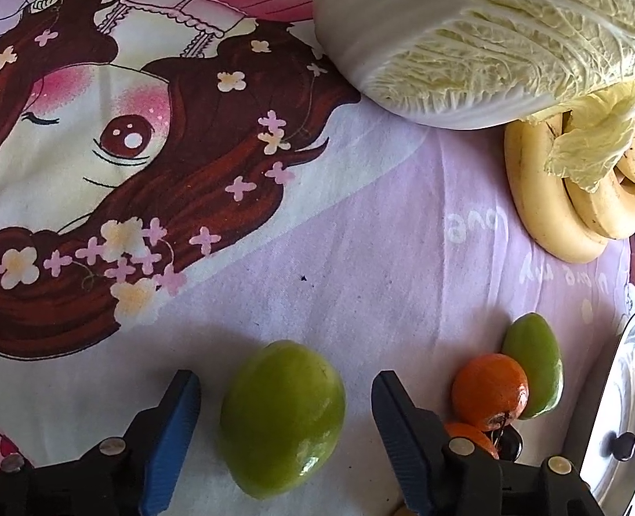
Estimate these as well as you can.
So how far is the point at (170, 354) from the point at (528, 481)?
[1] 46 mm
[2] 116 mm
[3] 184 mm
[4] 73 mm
2

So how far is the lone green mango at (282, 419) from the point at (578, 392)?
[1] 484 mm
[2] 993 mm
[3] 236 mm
3

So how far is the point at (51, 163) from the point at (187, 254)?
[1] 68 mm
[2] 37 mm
1

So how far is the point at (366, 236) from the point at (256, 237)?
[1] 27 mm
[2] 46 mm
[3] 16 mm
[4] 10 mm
2

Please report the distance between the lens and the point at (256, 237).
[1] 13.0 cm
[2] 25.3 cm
1

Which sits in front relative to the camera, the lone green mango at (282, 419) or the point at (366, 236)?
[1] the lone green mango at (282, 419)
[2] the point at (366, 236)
1

